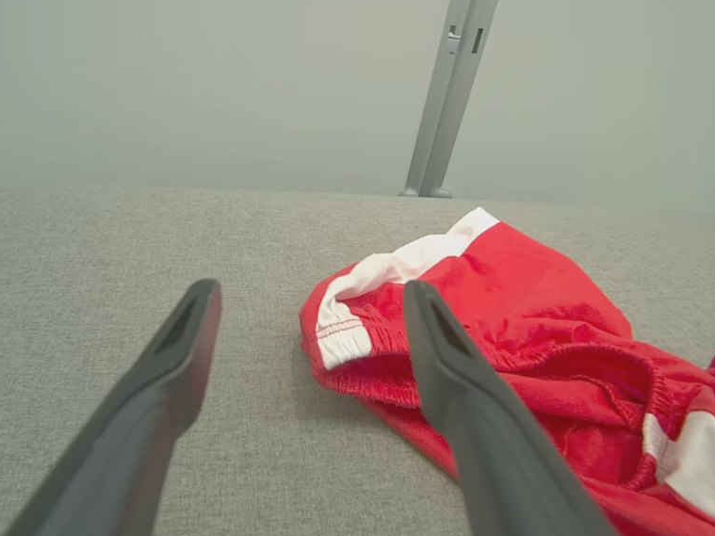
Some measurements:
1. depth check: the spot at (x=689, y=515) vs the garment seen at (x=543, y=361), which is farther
garment seen at (x=543, y=361)
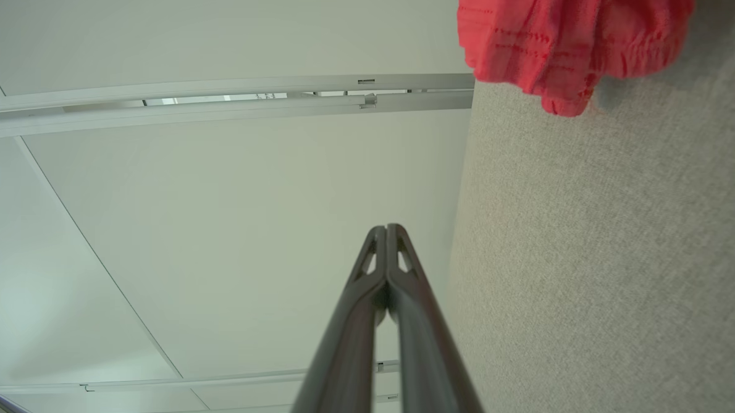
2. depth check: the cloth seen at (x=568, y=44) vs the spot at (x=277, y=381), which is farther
spot at (x=277, y=381)
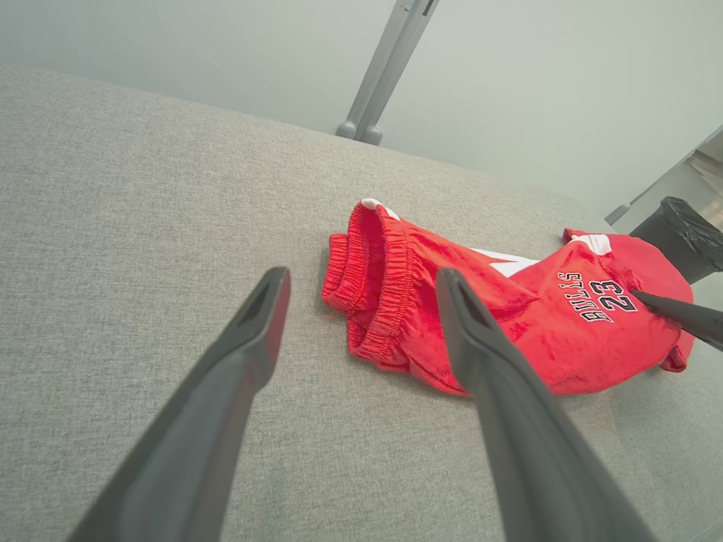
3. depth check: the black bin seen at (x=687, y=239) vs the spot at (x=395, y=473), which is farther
black bin seen at (x=687, y=239)
